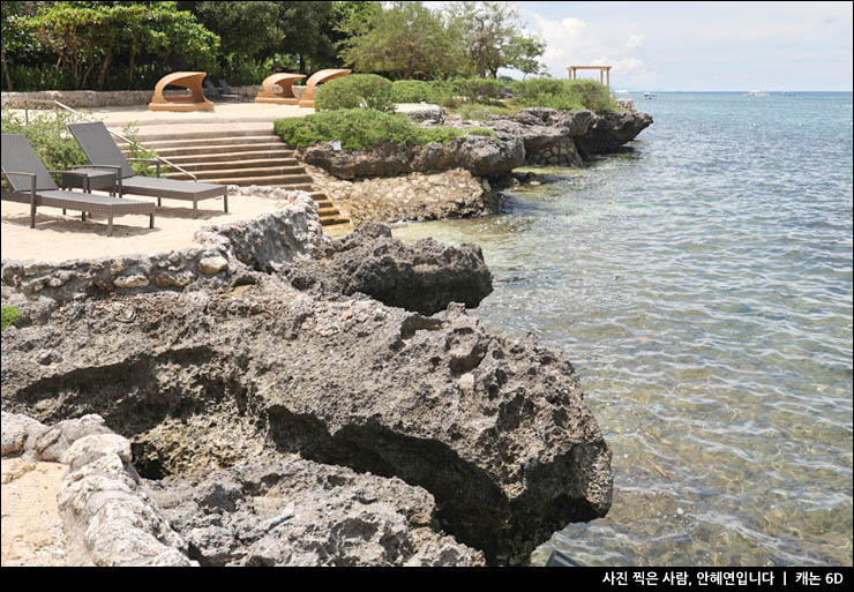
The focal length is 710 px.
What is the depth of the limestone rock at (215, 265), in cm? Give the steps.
Endpoints: (198, 266), (228, 264)
Physical size: about 29.5 cm
Size in the image = sqrt((228 - 198)^2 + (266 - 264)^2) = 30 px
Distance = focal length * physical size / size in the image = 710 * 29.5 / 30 = 698.2 cm
